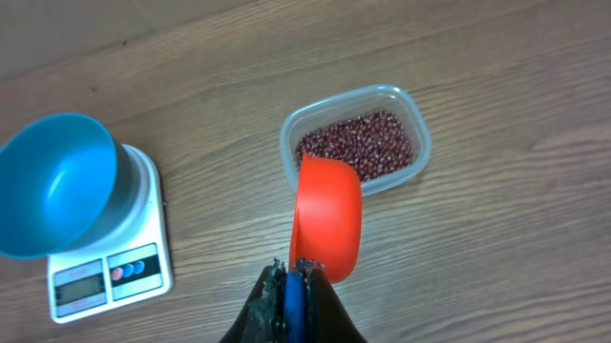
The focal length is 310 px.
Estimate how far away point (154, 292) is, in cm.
37.2
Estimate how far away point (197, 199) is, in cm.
42.0
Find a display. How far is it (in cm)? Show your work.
Pixel: (86, 287)
Edges: (56, 296), (102, 282)
Size in pixels = √((102 − 56)² + (296 − 282)²) = 48 px
Physical size ≈ 6.2 cm
Distance from the camera = focal length × physical size / size in pixels = 310 × 6.2 / 48 = 40.0 cm
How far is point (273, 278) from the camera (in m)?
0.080
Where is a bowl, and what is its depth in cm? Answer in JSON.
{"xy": [350, 104], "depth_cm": 37.0}
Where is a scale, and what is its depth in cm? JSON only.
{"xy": [105, 275], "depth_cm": 38.1}
